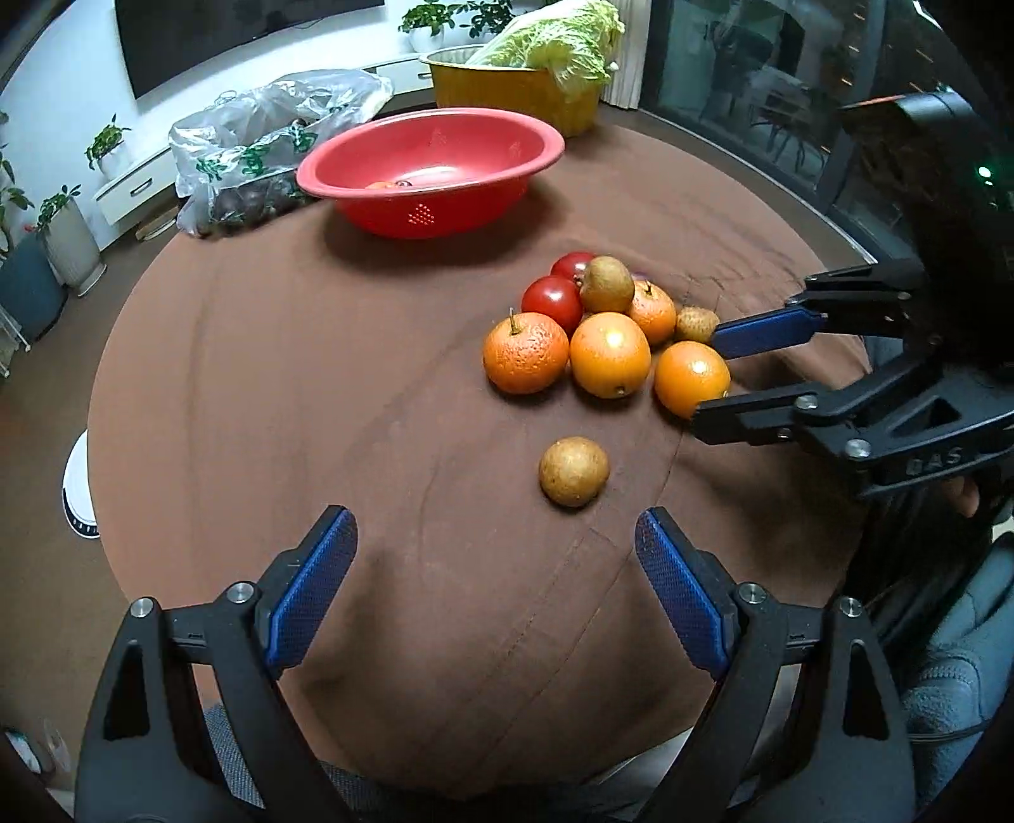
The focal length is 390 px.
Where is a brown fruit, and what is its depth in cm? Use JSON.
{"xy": [575, 464], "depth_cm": 13.9}
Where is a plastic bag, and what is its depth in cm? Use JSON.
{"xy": [237, 152], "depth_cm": 22.3}
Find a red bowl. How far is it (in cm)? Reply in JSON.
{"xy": [469, 164], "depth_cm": 30.8}
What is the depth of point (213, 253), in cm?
26.8
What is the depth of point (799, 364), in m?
0.193
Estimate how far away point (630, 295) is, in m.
0.172
